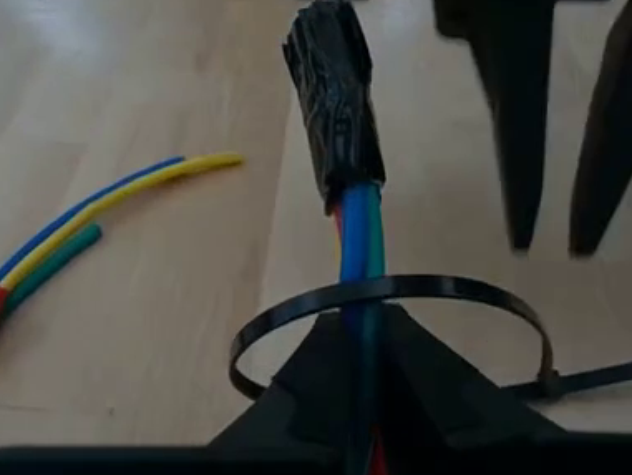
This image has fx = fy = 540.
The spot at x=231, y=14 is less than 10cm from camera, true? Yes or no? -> no
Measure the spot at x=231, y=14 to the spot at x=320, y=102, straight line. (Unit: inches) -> around 8.2in
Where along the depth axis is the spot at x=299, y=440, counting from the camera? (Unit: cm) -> around 5.8cm
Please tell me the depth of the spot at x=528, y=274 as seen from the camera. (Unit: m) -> around 0.180m
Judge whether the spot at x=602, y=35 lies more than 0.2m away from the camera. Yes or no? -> yes
